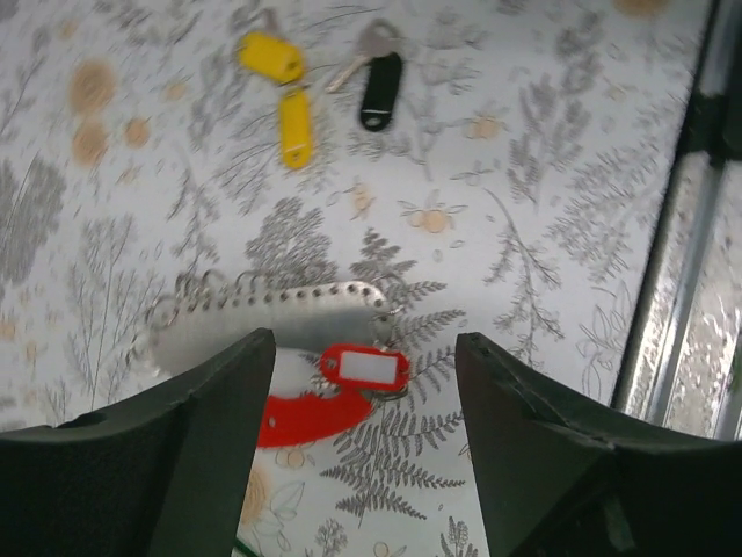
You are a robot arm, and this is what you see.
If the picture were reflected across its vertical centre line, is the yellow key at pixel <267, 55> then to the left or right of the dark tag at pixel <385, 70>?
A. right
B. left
A
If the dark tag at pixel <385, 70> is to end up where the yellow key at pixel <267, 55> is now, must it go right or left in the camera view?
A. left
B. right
A
